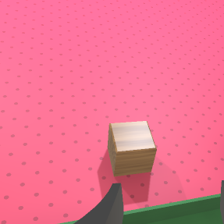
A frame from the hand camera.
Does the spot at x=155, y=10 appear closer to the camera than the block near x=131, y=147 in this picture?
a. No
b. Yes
a
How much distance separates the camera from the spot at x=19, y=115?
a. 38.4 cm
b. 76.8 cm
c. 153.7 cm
a
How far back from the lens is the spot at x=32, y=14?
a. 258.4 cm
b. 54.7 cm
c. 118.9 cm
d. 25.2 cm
b
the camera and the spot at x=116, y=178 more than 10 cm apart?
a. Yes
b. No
a
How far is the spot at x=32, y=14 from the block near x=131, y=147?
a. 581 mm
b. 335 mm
b
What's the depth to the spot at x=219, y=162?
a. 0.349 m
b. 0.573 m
a
